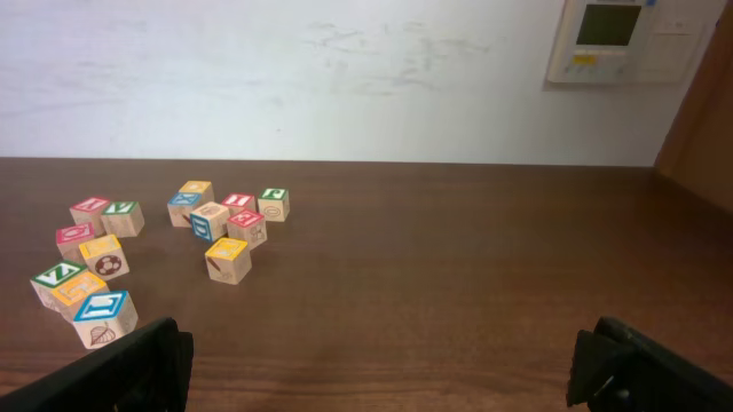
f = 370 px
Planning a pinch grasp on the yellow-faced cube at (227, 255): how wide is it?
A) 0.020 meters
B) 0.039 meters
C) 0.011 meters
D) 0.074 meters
B) 0.039 meters
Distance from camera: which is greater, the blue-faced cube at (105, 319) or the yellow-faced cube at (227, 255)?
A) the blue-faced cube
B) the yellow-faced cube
B) the yellow-faced cube
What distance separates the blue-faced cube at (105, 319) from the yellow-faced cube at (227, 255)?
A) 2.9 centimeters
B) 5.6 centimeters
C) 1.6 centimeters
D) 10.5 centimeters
D) 10.5 centimeters
